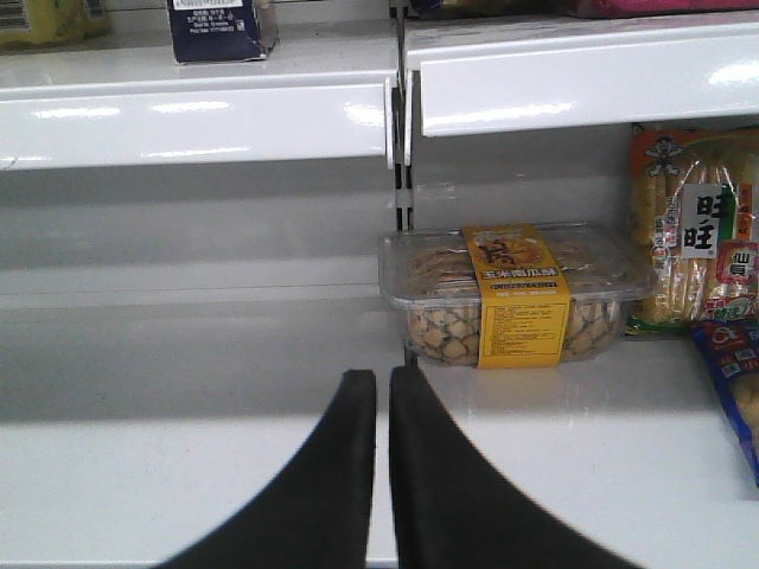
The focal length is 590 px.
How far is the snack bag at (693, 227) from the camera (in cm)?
55.6
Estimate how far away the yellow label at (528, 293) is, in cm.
48.9
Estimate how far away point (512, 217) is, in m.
0.630
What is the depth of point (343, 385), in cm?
10.4
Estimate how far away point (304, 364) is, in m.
0.573
